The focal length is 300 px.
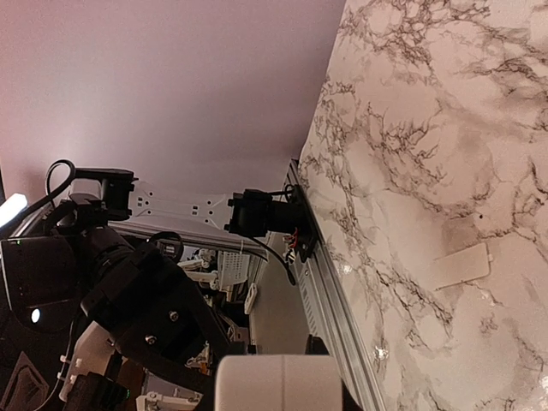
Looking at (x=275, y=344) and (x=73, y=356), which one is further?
(x=275, y=344)

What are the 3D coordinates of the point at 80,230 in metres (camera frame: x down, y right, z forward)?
(0.025, -0.173, 0.237)

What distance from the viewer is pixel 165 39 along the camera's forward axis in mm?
573

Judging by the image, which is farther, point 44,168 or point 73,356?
point 44,168

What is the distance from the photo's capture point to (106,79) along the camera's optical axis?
1.969 feet

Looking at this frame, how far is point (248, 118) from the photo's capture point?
687mm

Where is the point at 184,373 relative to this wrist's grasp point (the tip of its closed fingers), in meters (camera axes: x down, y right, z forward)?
(0.045, -0.049, 0.049)

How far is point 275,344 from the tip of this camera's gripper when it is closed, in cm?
60.7

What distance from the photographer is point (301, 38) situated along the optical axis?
1.956 feet

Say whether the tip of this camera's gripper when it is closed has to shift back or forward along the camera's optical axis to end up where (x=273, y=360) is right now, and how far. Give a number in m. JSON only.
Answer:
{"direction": "back", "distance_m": 0.022}

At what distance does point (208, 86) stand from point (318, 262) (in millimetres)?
458

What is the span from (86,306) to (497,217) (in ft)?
0.905

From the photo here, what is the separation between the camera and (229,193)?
79.0 centimetres

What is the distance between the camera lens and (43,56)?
54.0 centimetres

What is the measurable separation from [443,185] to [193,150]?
0.609 m

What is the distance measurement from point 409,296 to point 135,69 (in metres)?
0.694

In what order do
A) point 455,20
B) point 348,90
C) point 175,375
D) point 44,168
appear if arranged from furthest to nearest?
point 44,168, point 348,90, point 455,20, point 175,375

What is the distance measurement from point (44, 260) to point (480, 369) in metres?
0.328

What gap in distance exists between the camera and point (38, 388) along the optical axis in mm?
1835

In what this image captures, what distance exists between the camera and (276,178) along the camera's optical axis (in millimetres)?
777

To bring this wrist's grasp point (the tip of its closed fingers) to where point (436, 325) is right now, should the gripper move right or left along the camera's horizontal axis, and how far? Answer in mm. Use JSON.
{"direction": "right", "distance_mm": 137}

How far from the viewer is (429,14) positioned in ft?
0.813

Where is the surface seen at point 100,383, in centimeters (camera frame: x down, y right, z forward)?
(11.5, -10.6, 14.4)

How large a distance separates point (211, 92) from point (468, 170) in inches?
22.94

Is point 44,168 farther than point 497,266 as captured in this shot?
Yes

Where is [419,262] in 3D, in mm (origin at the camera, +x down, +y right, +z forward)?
(54, 139, 242)

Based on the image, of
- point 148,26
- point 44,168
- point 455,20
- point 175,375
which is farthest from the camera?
point 44,168
